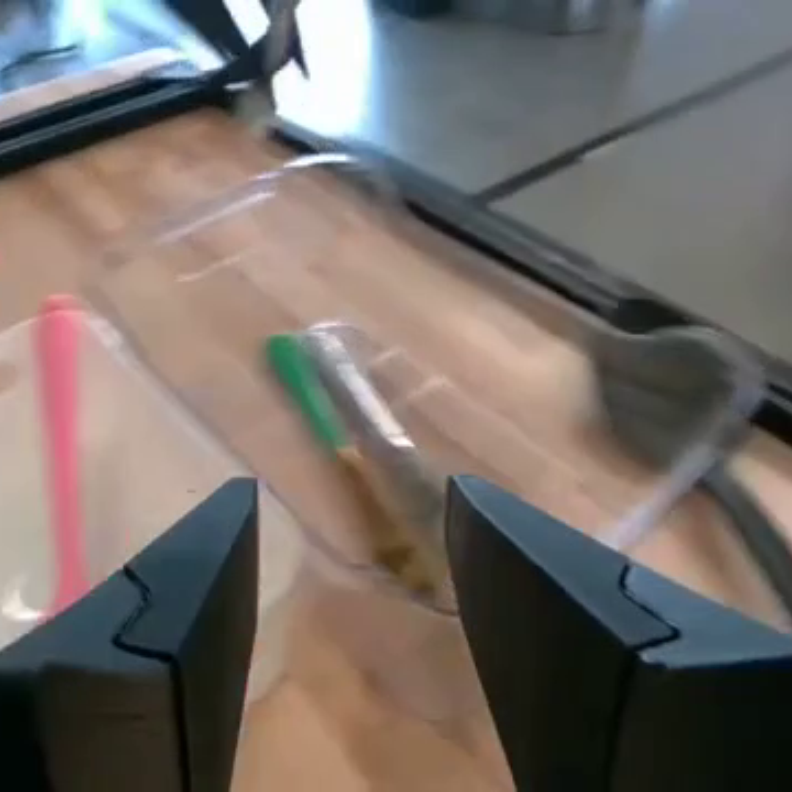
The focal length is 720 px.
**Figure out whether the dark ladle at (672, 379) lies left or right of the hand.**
right

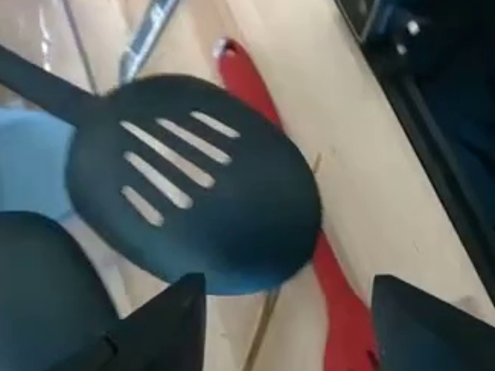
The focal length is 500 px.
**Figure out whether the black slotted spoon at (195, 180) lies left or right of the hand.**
left

